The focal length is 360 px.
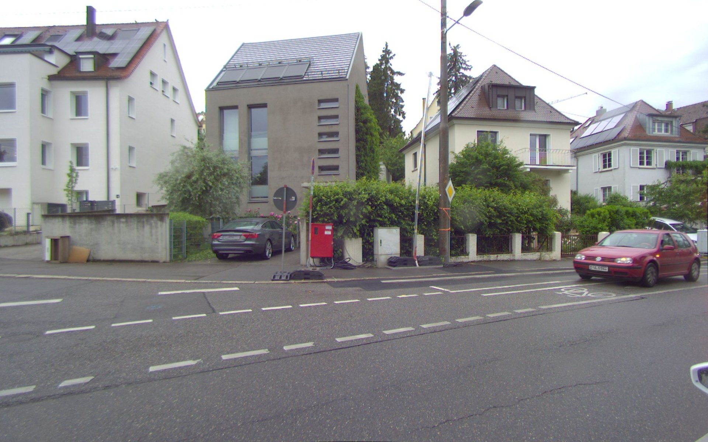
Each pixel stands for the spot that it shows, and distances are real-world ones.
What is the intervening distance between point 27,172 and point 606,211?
1237 inches

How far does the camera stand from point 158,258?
37.9ft

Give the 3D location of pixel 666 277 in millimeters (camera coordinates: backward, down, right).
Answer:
(-10140, 1455, 8657)

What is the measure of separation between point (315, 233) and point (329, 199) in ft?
4.20

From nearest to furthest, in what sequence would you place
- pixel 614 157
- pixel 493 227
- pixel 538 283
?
pixel 538 283 → pixel 493 227 → pixel 614 157

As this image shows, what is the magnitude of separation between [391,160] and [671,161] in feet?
81.8

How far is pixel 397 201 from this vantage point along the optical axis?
1215cm

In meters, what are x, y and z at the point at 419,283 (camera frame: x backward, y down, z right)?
(-8.63, 1.37, 1.50)

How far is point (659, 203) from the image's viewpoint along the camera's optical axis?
29359 mm

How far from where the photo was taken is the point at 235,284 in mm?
7903

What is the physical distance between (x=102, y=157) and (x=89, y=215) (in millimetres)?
12738

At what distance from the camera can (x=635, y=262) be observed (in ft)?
30.5

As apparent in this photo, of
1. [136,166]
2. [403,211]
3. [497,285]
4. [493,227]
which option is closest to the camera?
[497,285]

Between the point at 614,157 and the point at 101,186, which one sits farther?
the point at 614,157

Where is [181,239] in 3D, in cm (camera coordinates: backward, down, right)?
(-1251, 54, -603)

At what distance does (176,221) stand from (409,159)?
74.8ft

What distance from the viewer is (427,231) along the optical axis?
1280cm

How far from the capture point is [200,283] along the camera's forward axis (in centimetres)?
799

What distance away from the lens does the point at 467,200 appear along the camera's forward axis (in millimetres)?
13457

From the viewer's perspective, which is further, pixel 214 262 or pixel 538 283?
pixel 214 262

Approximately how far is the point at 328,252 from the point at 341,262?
0.50m

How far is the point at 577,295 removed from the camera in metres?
7.61
